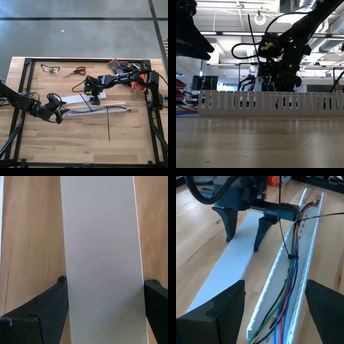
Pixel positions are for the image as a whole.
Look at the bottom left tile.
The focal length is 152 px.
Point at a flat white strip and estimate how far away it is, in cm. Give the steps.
Position in the image: (101, 231)
Edges: (66, 262), (141, 257)
Apparent size = √((141 − 66)² + (262 − 257)²) = 75 px
Real size ≈ 4.7 cm
Distance from the camera = focal length × real size / apparent size = 152 × 4.7 / 75 = 9.5 cm
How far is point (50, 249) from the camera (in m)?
0.101
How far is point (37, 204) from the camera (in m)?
0.100
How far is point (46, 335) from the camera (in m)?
0.064
